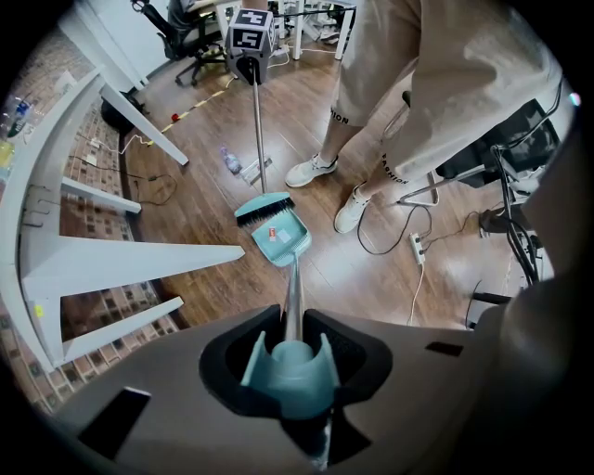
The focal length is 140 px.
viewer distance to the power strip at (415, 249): 710 millimetres
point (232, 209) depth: 706 millimetres
